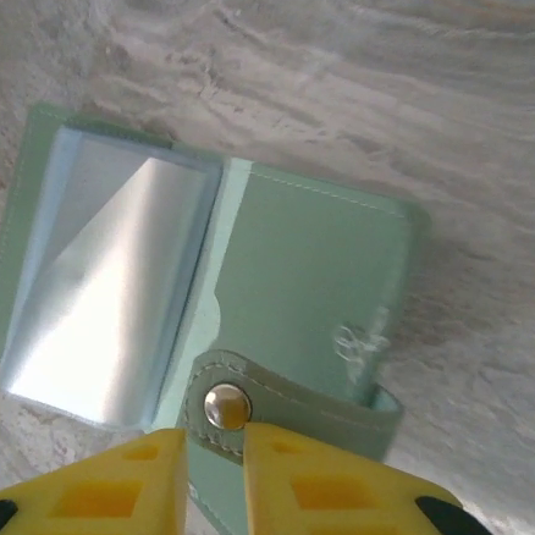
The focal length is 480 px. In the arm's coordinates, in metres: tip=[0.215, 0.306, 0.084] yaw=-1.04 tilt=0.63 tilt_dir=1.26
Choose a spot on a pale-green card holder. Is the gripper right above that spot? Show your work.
Pale-green card holder: at (291, 313)
Going straight down, the gripper lands at: (215, 448)
Error right in the image ~ -0.003 m
Error up in the image ~ 0.022 m
Image right, in the arm's axes = (cos(yaw), sin(yaw)) = (cos(-1.04), sin(-1.04)) = (0.506, -0.862)
Image up, in the arm's axes = (-sin(yaw), cos(yaw)) = (0.862, 0.506)
Move = error right * image right + error up * image up = -0.003 * (0.506, -0.862) + 0.022 * (0.862, 0.506) = (0.017, 0.014) m
Target = tip + move = (0.215, 0.306) + (0.017, 0.014) = (0.232, 0.320) m
Length of the move = sqrt(0.017**2 + 0.014**2) = 0.022 m
Lined up (within 0.02 m)? 0.022 >= 0.02, so no
